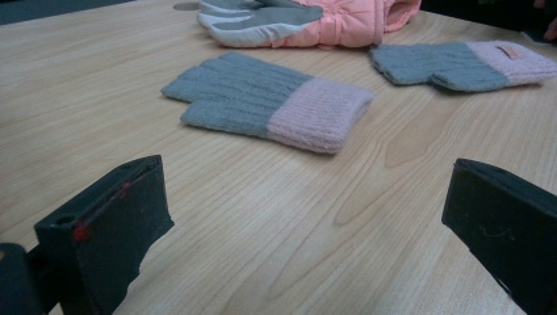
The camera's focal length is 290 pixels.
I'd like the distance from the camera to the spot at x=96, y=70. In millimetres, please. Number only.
271
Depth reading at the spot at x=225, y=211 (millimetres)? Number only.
151
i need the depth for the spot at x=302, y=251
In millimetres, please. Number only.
136
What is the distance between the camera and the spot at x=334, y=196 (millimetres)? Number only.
161
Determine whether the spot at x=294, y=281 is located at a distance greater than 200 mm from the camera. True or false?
False
